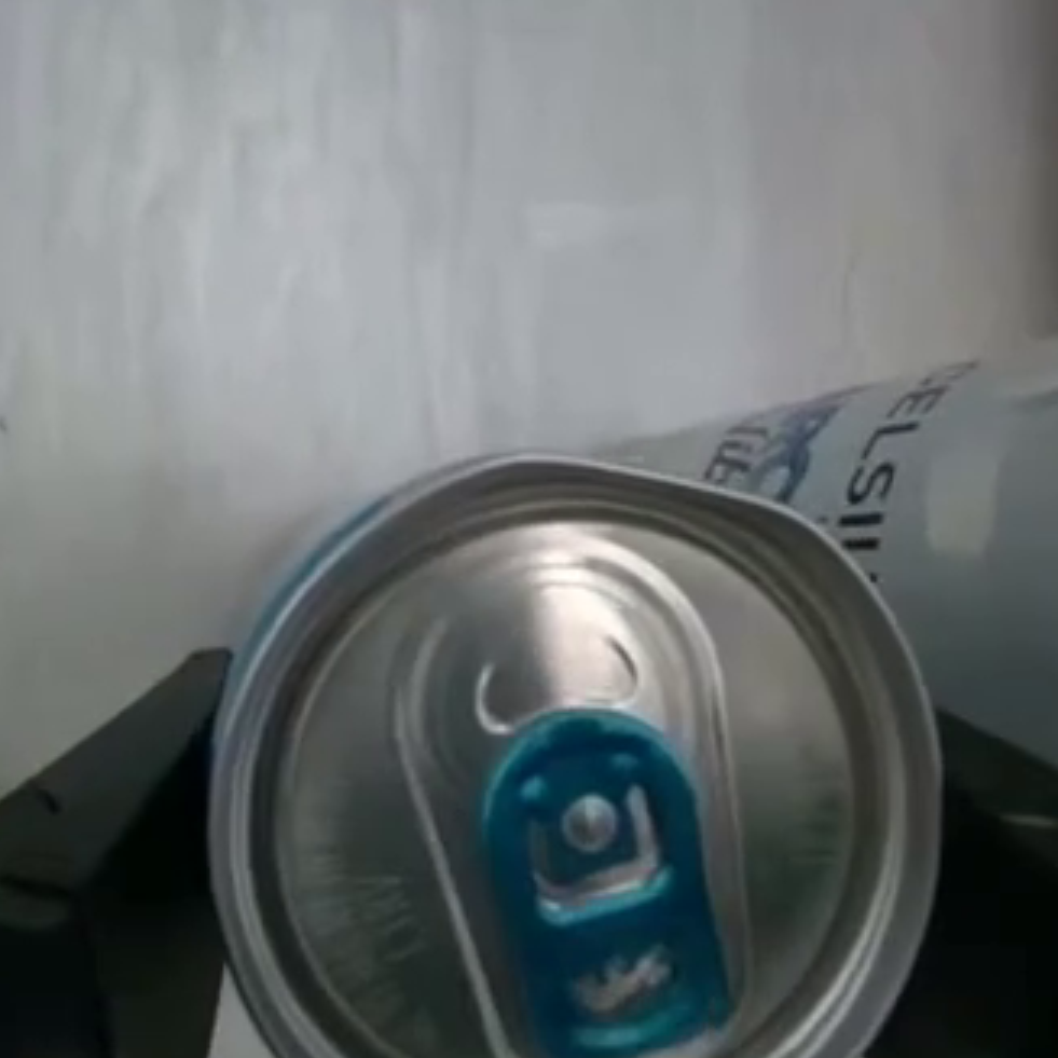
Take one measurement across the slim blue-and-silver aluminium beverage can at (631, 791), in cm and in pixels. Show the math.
True size: about 5.3 cm
Endpoints: (215, 791), (936, 791)
Apparent size = 936 - 215 = 721 px
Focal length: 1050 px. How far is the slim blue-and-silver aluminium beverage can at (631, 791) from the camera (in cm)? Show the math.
Distance = focal length * true size / apparent size = 1050 * 5.3 / 721 = 7.7 cm
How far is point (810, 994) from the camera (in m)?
0.07
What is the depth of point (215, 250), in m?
0.20
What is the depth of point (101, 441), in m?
0.20
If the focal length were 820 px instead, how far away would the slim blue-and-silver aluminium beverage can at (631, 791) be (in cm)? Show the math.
Distance = focal length * true size / apparent size = 820 * 5.3 / 721 = 6.0 cm
